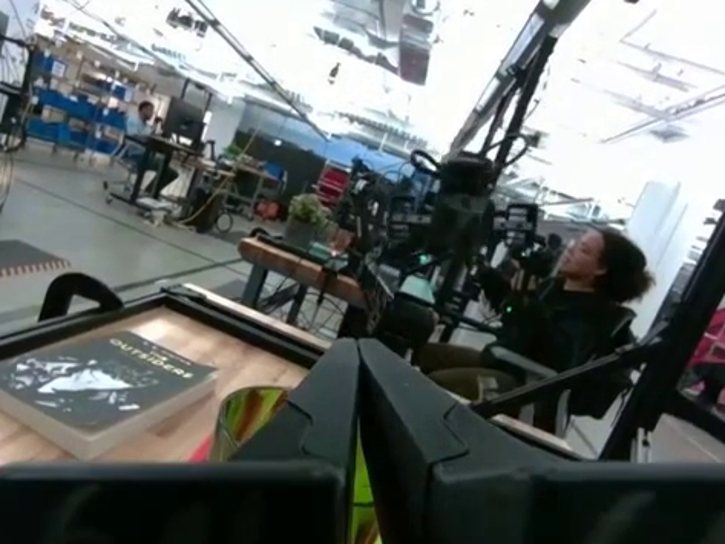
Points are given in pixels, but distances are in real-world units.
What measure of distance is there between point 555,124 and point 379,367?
587.8 centimetres

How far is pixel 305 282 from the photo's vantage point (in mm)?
1855

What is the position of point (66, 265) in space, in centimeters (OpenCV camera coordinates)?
(-211.9, -4.4, 335.6)

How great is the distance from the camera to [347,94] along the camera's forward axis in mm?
5609

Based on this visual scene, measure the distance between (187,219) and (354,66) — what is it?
2.585m

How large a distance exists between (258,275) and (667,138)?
4.800 m

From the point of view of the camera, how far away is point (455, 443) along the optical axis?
63 mm

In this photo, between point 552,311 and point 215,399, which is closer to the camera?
point 215,399

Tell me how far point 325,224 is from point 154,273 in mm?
2220

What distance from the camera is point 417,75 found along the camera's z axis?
545.9cm

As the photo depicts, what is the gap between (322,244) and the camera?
7.392ft

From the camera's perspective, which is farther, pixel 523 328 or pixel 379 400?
pixel 523 328

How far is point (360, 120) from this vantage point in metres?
5.630

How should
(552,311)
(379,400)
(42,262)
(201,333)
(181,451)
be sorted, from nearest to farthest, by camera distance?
1. (379,400)
2. (181,451)
3. (201,333)
4. (552,311)
5. (42,262)

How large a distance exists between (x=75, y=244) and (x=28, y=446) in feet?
13.340

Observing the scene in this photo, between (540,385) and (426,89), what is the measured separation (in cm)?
525.8

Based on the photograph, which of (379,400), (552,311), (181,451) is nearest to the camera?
(379,400)

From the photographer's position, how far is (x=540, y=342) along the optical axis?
213.3cm

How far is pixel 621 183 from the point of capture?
529.3 centimetres

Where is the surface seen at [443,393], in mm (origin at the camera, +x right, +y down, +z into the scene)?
(12, 19, 79)

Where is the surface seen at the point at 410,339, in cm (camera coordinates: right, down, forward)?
(7.0, 10.3, 76.6)

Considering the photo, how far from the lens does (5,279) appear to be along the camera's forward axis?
9.108 ft
